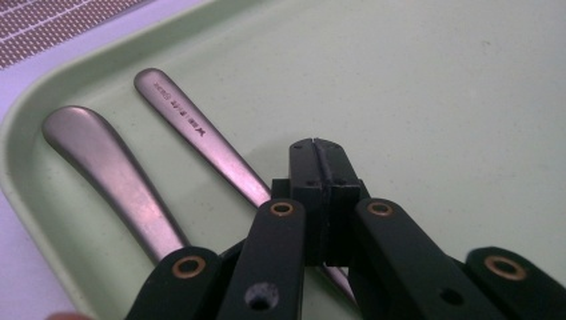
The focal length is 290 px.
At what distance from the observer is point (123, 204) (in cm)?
9.4

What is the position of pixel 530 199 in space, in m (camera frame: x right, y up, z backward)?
(0.110, -0.017, -0.128)

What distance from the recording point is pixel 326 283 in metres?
0.097

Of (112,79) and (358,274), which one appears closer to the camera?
(358,274)

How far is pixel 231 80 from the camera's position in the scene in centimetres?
12.4

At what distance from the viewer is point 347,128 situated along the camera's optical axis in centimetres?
12.5

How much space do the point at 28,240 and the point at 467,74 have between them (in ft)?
0.651

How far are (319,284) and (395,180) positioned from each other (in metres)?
0.053

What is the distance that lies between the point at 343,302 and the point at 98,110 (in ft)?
0.375

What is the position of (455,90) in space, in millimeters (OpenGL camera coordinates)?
(85, 35, -142)

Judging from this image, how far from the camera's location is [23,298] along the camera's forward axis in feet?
0.289

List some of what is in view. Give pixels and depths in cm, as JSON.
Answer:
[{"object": "dull steel fork handle", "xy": [200, 136], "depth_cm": 11.1}, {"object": "pale green plastic tray", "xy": [434, 86], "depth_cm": 14.1}]

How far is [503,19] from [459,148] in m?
0.098

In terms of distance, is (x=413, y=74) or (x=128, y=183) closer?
(x=128, y=183)

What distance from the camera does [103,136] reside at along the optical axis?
0.327 feet

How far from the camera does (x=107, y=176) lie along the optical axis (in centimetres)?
9.6

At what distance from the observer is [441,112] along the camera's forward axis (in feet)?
0.446

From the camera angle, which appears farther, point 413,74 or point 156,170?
point 413,74
